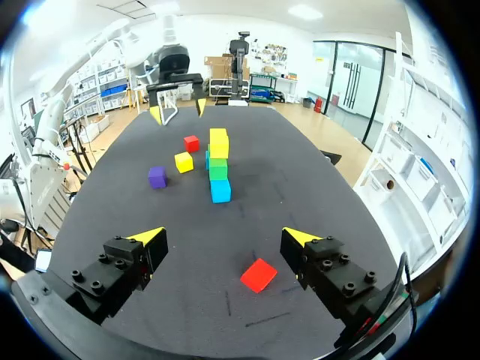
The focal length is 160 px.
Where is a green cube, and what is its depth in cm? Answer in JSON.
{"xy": [217, 166], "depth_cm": 25.9}
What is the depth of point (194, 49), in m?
3.205
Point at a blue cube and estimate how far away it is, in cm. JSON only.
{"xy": [220, 189], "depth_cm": 26.1}
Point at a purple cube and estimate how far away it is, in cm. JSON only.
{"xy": [157, 175], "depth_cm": 27.2}
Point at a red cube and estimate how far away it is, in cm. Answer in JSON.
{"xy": [260, 273], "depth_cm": 15.3}
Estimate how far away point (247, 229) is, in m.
0.233
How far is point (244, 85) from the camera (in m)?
3.699
